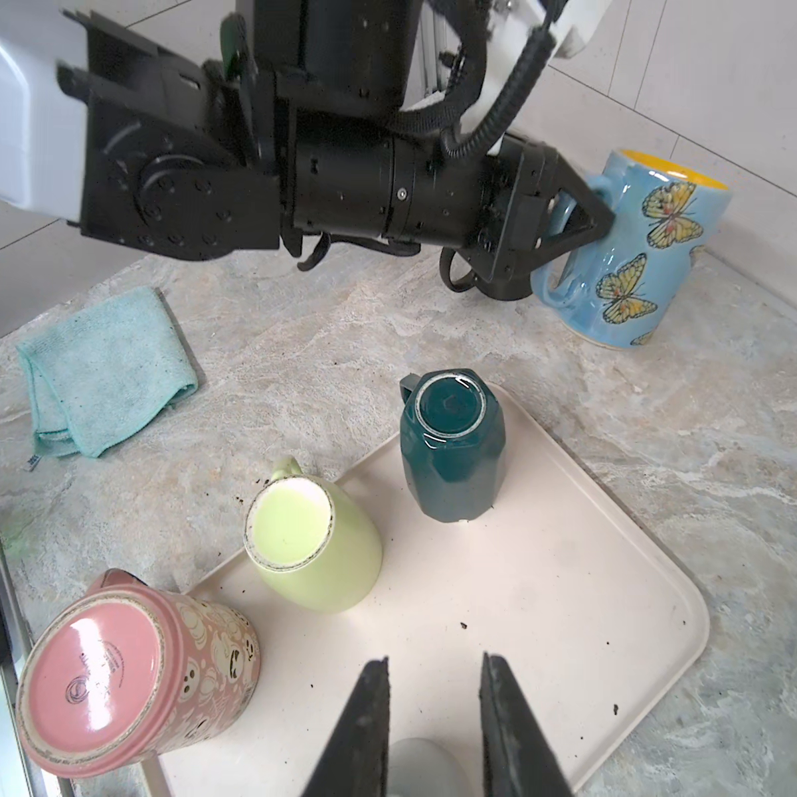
Suppose the picture were reflected as in a mirror. Where would the mug at (647, 254) sit relative to the gripper, left or right?
(A) right
(B) left
B

Shifting the gripper to the camera's left: is that moving closer to the mug at (647, 254)?
(A) yes
(B) no
B

Would lifting the beige tray at (544, 586) straight up in the picture leave it on the right side of the image?
(A) yes
(B) no
A

